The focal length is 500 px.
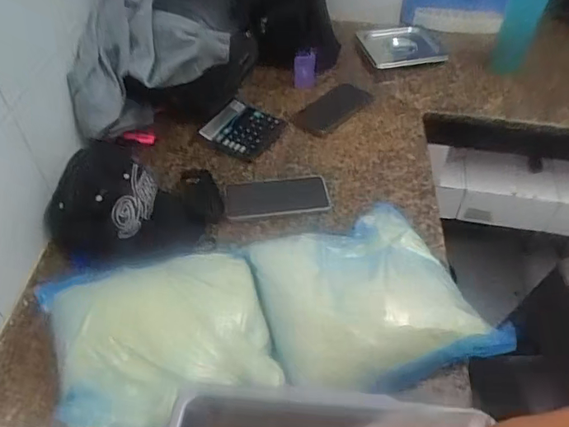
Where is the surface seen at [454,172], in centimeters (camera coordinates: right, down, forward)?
(36.7, -8.8, 107.1)

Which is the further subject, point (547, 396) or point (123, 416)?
point (547, 396)

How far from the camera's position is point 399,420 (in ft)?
1.382

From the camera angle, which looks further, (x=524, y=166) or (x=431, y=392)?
(x=524, y=166)

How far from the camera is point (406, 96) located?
1013mm

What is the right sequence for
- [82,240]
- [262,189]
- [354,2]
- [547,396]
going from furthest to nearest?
[354,2] → [547,396] → [262,189] → [82,240]

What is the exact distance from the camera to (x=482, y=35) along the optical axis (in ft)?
3.711

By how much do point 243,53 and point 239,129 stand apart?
14.4 centimetres

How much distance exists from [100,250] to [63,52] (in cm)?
32.6

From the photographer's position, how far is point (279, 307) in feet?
2.010

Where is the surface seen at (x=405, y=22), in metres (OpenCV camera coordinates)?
(0.295, -0.466, 1.212)

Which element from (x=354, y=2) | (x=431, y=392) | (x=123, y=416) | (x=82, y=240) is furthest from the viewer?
(x=354, y=2)

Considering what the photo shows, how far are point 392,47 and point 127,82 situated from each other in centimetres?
59.7

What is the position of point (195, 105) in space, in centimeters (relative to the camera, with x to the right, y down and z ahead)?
(-16.5, -20.0, 91.7)

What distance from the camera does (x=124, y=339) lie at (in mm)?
571

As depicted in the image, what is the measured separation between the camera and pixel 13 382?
0.617 meters

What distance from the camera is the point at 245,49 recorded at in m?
0.918

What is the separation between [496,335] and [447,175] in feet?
1.794

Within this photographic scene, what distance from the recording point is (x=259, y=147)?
903 mm

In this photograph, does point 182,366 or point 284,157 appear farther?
point 284,157

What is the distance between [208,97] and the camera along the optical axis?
913 mm

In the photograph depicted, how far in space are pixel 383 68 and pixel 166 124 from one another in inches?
18.36

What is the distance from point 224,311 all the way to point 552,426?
36.0cm
